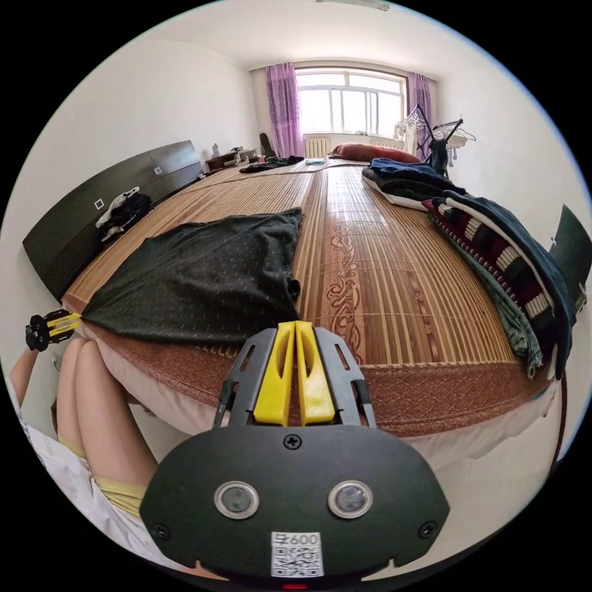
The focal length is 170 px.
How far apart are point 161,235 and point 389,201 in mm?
862

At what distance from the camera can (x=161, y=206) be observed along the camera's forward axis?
98.4 cm

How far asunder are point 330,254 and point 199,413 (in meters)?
0.33

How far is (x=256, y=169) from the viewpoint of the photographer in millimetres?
1141

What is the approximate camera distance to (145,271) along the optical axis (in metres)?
0.41

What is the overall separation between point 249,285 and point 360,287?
0.17m

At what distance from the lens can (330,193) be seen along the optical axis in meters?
0.55

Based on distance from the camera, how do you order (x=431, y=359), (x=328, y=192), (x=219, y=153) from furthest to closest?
(x=219, y=153) > (x=328, y=192) > (x=431, y=359)

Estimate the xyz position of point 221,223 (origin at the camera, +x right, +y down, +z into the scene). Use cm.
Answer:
(-23.6, -26.1, 51.0)

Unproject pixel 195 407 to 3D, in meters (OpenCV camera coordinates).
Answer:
(-0.135, 0.143, 0.194)

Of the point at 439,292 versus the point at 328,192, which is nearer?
the point at 439,292

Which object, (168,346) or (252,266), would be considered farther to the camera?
(252,266)

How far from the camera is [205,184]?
1.17 meters

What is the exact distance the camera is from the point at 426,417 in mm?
116

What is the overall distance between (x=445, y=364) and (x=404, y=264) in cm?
17.1

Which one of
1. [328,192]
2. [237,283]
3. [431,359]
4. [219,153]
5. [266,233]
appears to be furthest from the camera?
[219,153]

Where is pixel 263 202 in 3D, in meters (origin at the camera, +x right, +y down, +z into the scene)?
(-0.112, -0.382, 0.594)

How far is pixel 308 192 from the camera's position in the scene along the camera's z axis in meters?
0.60

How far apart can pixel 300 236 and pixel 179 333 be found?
31.6 centimetres

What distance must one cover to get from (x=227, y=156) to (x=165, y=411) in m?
2.86

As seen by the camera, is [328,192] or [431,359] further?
[328,192]

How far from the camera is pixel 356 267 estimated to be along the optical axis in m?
0.27

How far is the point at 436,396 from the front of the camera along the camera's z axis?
125 mm
